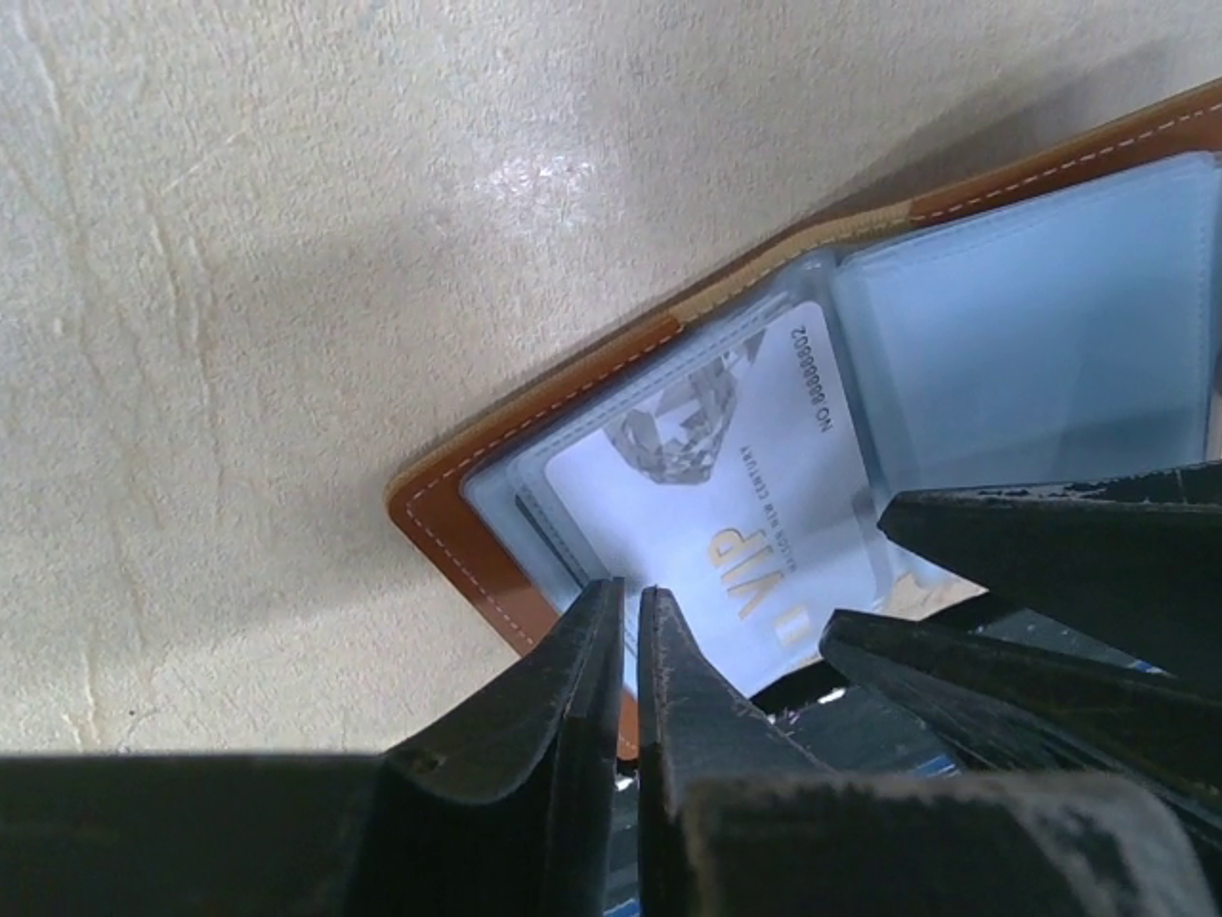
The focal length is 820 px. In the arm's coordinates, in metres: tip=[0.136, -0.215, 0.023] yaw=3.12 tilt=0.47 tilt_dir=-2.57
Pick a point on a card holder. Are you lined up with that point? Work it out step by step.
Card holder: at (1217, 123)
Spot straight below the gripper: (598, 540)
Error right in the picture ≈ 0.094 m
Error up in the picture ≈ 0.078 m
Picture right, in the arm's axes = (cos(yaw), sin(yaw)) = (cos(3.12), sin(3.12)) = (-1.000, 0.022)
Picture up, in the arm's axes = (-sin(yaw), cos(yaw)) = (-0.022, -1.000)
Move = error right · picture right + error up · picture up = 0.094 · (-1.000, 0.022) + 0.078 · (-0.022, -1.000) = (-0.096, -0.076) m
Target = tip + move = (0.136, -0.215) + (-0.096, -0.076) = (0.040, -0.291) m
Distance to move = √((-0.096)² + (-0.076)²) = 0.122 m
Lined up (within 0.02 m)? 0.122 ≥ 0.02, so no
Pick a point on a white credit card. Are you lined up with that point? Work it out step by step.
White credit card: at (711, 488)
Spot straight below the gripper: (598, 540)
Error right in the picture ≈ 0.018 m
Error up in the picture ≈ 0.016 m
Picture right, in the arm's axes = (cos(yaw), sin(yaw)) = (cos(3.12), sin(3.12)) = (-1.000, 0.022)
Picture up, in the arm's axes = (-sin(yaw), cos(yaw)) = (-0.022, -1.000)
Move = error right · picture right + error up · picture up = 0.018 · (-1.000, 0.022) + 0.016 · (-0.022, -1.000) = (-0.018, -0.016) m
Target = tip + move = (0.136, -0.215) + (-0.018, -0.016) = (0.118, -0.231) m
Distance to move = √((-0.018)² + (-0.016)²) = 0.024 m
Lined up (within 0.02 m)? 0.024 ≥ 0.02, so no
